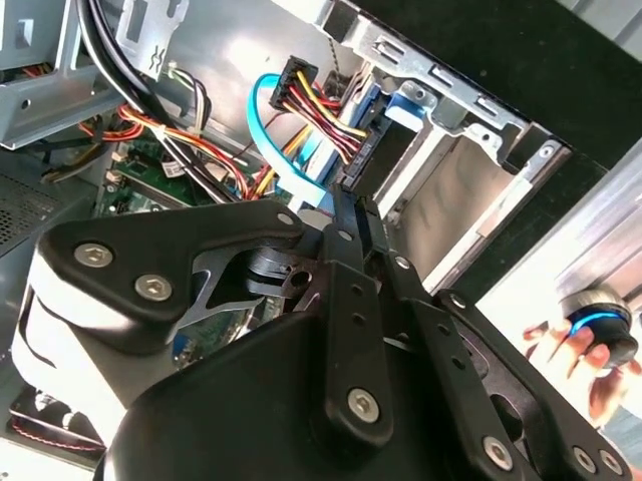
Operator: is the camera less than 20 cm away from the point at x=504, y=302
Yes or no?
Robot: No.
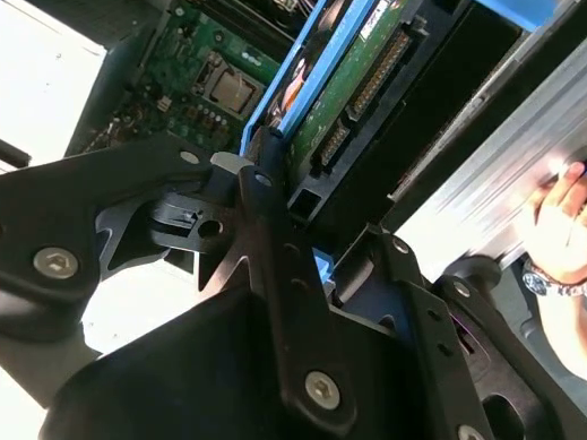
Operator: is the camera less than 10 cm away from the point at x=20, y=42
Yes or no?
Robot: No.
